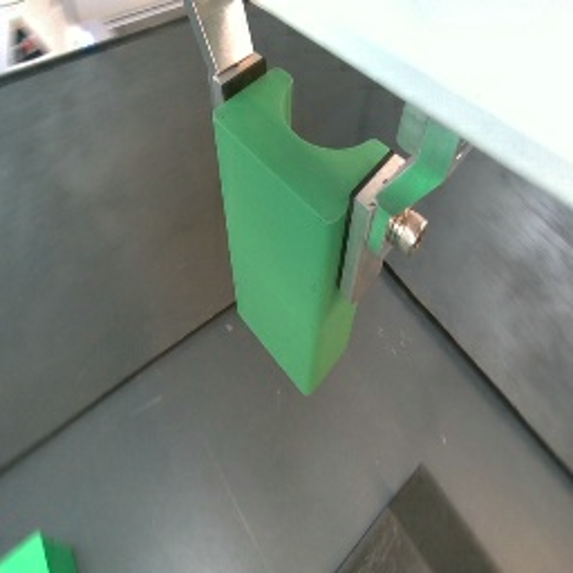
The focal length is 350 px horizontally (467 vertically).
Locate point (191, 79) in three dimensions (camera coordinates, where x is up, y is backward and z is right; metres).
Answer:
(0.150, -0.335, -0.085)

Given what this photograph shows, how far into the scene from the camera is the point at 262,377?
347 mm

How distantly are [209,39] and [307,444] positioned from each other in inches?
10.49

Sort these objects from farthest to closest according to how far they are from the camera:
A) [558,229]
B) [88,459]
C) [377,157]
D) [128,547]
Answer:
[558,229]
[88,459]
[128,547]
[377,157]

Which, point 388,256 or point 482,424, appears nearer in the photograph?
point 482,424

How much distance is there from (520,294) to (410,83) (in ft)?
1.114

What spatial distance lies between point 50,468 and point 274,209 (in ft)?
0.969

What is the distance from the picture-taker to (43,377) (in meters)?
0.297

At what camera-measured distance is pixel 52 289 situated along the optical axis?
295 millimetres

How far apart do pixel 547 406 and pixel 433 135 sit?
1.094ft

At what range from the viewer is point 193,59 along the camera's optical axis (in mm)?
335

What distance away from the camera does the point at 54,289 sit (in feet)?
0.969

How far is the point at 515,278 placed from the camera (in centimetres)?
34.1

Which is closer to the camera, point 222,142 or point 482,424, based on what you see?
point 222,142

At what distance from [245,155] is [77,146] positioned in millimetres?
243

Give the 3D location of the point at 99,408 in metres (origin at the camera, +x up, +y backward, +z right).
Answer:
(-0.085, -0.323, -0.168)

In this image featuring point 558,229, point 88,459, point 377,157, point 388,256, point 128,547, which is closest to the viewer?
point 377,157

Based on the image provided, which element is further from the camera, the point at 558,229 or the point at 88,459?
the point at 558,229

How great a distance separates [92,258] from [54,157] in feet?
0.224

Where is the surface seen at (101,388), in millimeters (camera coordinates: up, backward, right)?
(-70, -320, -164)

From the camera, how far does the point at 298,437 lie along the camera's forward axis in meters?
0.321

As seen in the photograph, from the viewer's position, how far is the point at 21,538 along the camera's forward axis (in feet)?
0.895

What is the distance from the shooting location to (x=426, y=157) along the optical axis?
0.091 m
